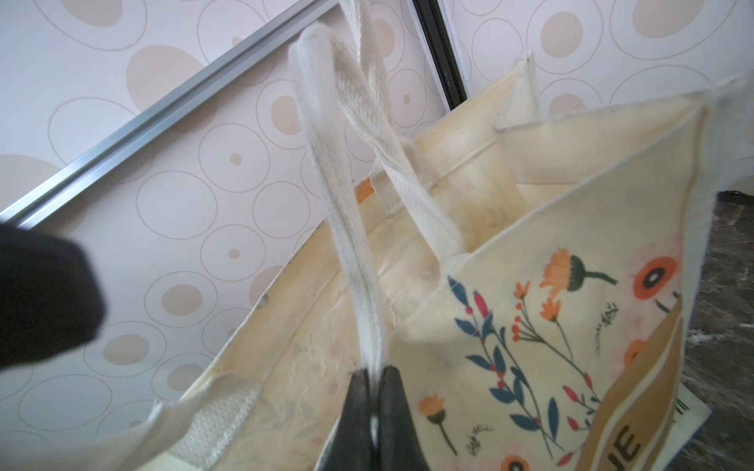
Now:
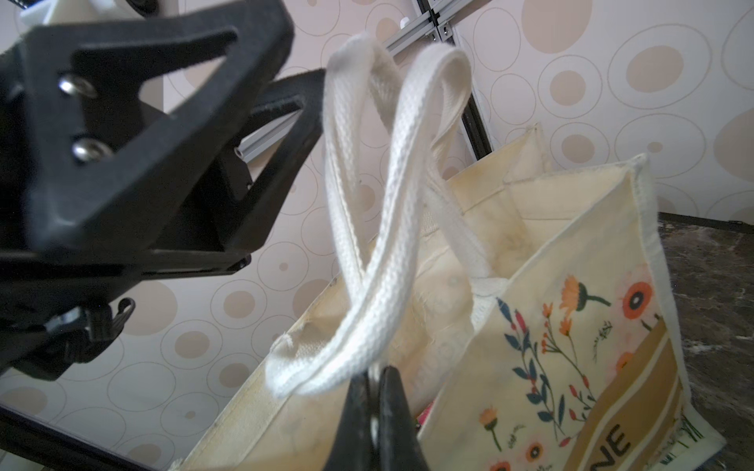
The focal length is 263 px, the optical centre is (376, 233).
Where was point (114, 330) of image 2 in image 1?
moved
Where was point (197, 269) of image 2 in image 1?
moved
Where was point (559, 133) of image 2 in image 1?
[548, 92]
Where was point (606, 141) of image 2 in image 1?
[601, 100]
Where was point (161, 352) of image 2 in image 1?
[85, 362]
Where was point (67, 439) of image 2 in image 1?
out of view
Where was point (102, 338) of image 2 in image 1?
moved
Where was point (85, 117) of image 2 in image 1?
moved
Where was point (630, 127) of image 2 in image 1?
[630, 83]
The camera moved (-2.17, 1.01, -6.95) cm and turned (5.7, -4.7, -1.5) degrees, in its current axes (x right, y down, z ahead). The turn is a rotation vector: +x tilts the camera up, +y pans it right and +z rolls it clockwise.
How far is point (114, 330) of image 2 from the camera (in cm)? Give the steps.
Same point in image 1: it moved, so can't triangulate
Depth ≈ 11.3 cm
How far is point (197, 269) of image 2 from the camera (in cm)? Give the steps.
Same point in image 1: it moved, so can't triangulate
Depth ≈ 11.1 cm
